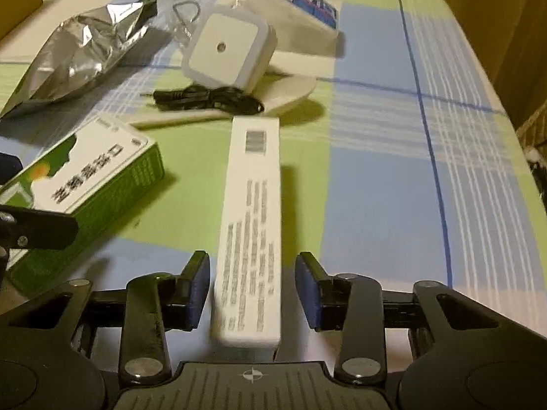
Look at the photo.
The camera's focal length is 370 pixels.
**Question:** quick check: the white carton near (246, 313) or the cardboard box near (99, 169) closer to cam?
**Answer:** The white carton.

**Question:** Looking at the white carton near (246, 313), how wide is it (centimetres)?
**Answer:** 2.3 centimetres.

